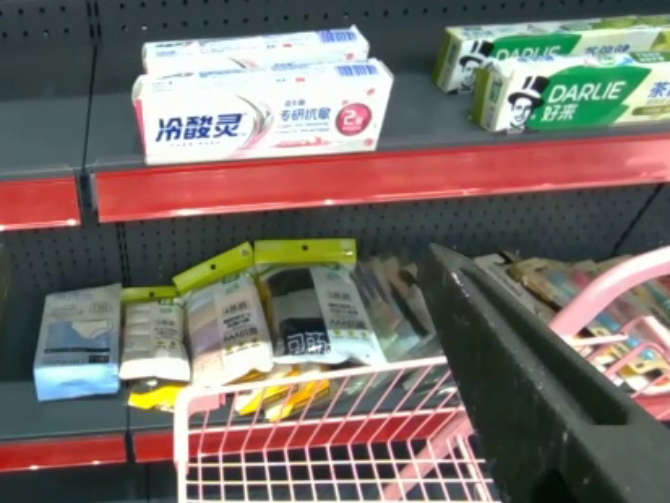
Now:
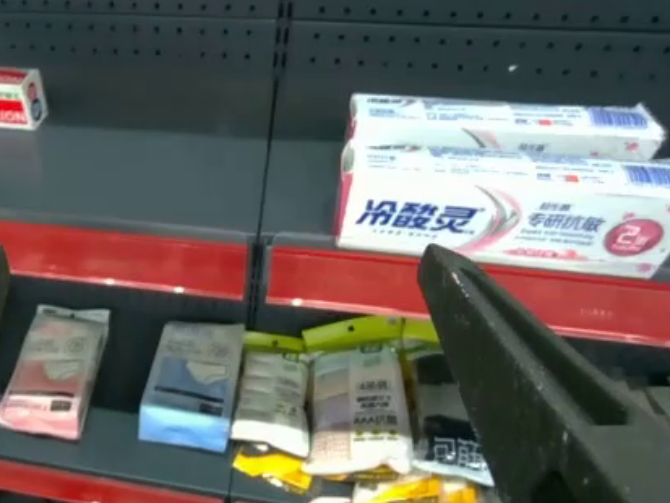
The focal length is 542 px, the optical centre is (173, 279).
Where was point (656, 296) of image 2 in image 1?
[385, 163]
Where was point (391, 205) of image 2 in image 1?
[178, 121]
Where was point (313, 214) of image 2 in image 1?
[126, 143]
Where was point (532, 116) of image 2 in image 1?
[278, 41]
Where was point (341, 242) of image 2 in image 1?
[149, 159]
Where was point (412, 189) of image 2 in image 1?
[189, 105]
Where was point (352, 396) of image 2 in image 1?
[220, 320]
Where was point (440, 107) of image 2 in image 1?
[211, 44]
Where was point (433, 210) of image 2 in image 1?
[210, 119]
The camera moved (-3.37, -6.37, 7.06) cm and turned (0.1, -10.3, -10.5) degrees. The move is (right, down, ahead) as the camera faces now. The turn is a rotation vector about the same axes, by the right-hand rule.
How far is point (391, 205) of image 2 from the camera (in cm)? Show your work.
In image 1: (178, 121)
Lens distortion: small
Corrected for the turn = (178, 121) rotated by (-0.1, 10.3, 10.5) degrees = (306, 131)
Shift in x = 306 - 391 = -85 px
Pixels from centre = 306 - 173 = 133 px
Depth = (focal length × move right - pixels from centre × move ahead) / shift = (542 × (-3.37) - 133 × 7.06) / (-85) = (-1826.54 - 938.98) / (-85) = -2765.52 / (-85) = 32.5 cm
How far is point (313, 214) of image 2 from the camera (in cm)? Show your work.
In image 1: (126, 143)
Lens distortion: small
Corrected for the turn = (126, 143) rotated by (-0.1, 10.3, 10.5) degrees = (249, 146)
Shift in y = 146 - 214 = -68 px
Pixels from centre = 146 - 279 = -133 px
Depth = (focal length × move down - pixels from centre × move ahead) / shift = (542 × (-6.37) - (-133) × 7.06) / (-68) = (-3452.54 - (-938.98)) / (-68) = -2513.56 / (-68) = 37.0 cm
